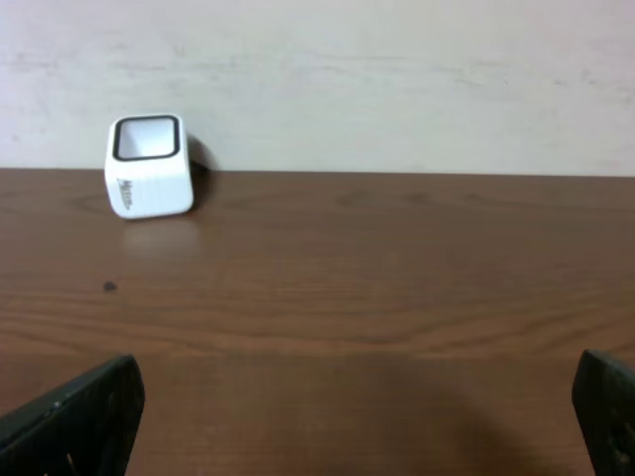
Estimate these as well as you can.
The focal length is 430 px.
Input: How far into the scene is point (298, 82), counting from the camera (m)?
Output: 0.548 metres
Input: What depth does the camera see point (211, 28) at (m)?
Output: 0.524 metres
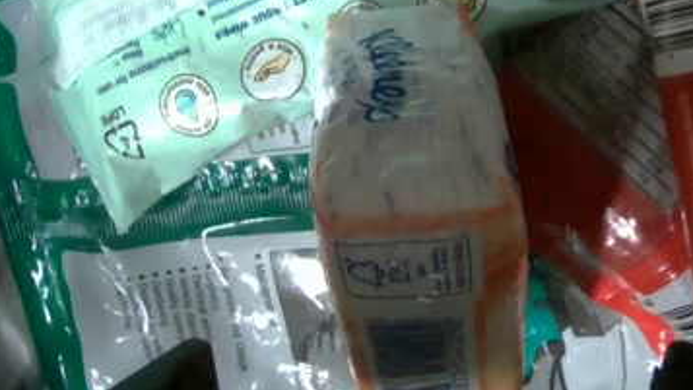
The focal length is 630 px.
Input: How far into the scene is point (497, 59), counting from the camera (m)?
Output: 0.124 metres
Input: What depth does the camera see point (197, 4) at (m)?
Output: 0.126 metres
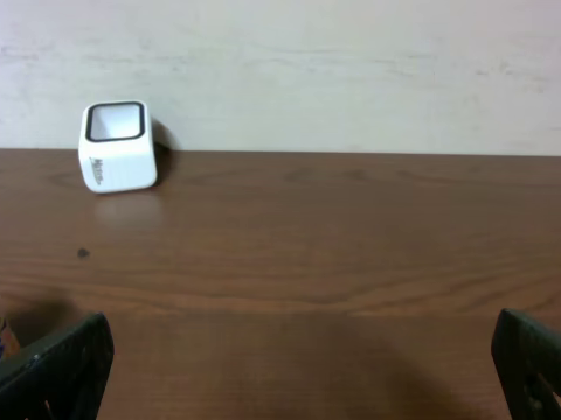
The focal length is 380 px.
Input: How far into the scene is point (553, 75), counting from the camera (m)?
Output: 0.526 metres
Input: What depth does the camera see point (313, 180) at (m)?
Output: 0.524 metres
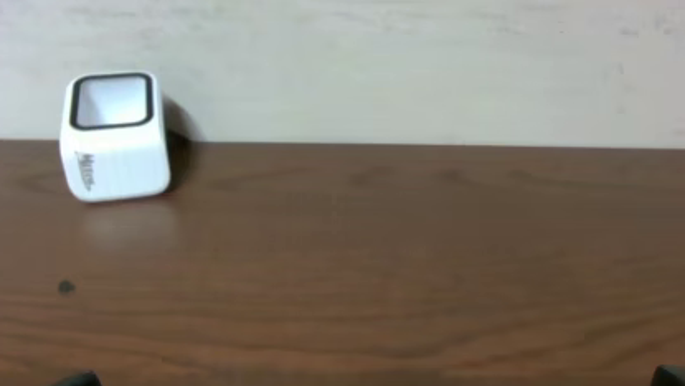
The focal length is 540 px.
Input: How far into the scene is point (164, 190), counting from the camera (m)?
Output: 0.519 metres
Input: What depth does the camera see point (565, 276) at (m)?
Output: 0.390 metres
